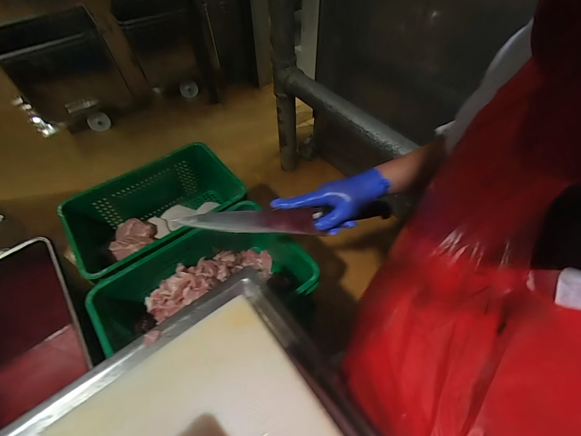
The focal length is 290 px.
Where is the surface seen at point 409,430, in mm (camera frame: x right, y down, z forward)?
(137, 244, 339)

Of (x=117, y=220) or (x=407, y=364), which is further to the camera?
(x=117, y=220)

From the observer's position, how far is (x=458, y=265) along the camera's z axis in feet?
0.793

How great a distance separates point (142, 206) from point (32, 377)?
884 mm

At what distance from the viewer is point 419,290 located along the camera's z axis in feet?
0.975

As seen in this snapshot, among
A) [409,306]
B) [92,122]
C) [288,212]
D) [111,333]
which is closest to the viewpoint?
[409,306]

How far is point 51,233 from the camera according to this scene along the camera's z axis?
1.524m

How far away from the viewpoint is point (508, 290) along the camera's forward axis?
0.197 metres

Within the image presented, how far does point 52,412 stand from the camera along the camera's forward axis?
0.529 m

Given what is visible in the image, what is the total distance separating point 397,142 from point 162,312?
1117mm

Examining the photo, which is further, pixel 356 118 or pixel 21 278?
pixel 356 118

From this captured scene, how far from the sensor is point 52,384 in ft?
4.218

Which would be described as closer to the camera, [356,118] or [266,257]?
[266,257]

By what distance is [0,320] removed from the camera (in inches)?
44.61

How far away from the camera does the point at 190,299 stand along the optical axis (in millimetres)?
864

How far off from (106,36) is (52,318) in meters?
1.559

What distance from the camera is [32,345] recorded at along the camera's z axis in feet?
4.014

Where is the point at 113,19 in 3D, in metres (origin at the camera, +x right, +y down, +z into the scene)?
(-0.963, -1.079, 1.600)

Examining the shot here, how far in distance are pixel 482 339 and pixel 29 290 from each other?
151.9cm

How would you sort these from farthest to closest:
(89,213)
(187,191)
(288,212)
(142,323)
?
1. (187,191)
2. (89,213)
3. (142,323)
4. (288,212)

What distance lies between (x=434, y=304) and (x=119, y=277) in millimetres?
783

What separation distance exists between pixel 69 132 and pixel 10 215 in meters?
1.126

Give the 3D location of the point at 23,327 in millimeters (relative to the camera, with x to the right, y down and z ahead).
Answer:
(-1078, 441, 1189)
